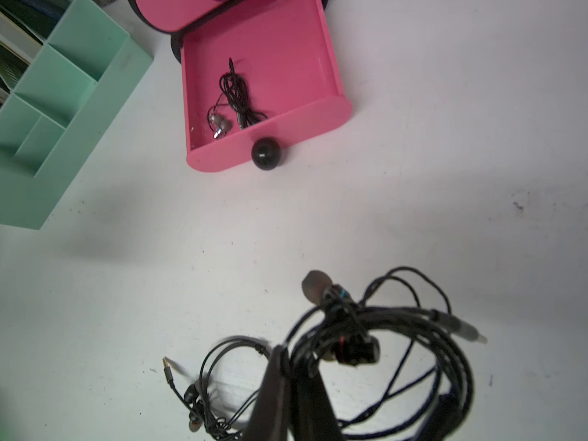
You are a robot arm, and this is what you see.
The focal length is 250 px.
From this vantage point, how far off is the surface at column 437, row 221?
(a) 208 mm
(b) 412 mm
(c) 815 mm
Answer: a
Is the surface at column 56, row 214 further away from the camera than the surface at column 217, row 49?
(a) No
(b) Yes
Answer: b
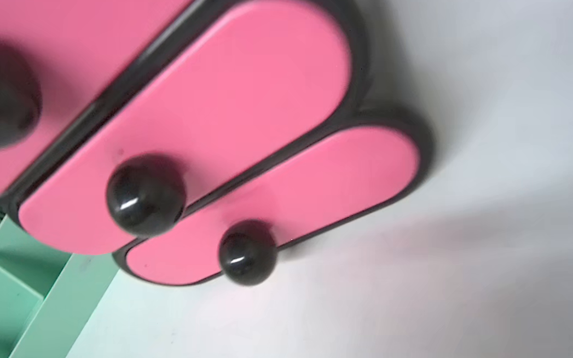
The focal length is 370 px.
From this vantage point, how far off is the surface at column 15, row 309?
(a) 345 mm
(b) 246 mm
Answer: a
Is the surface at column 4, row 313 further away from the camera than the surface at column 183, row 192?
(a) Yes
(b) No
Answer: a
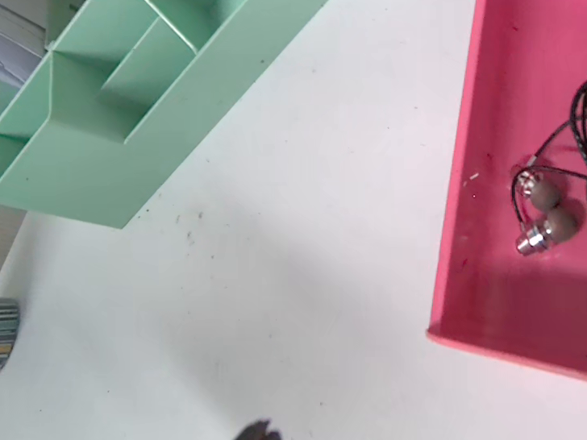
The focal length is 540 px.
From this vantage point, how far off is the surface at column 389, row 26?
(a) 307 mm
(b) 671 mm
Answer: a
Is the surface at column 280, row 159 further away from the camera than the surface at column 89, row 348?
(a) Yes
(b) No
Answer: b
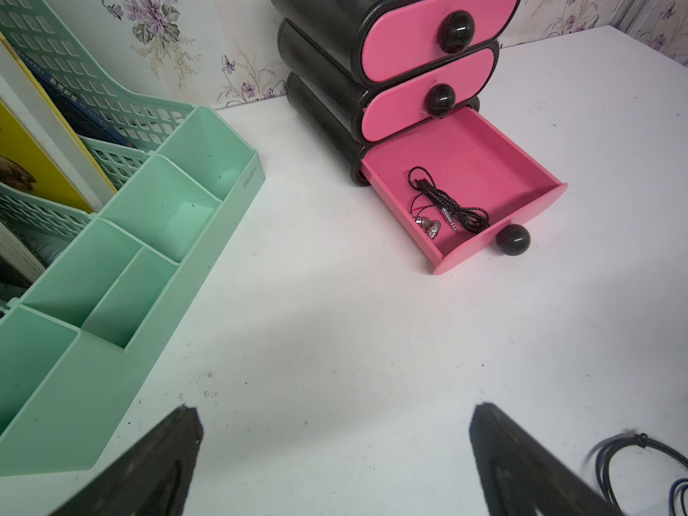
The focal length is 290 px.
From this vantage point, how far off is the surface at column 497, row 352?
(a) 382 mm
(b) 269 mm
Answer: b
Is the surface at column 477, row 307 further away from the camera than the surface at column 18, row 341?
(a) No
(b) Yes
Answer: b
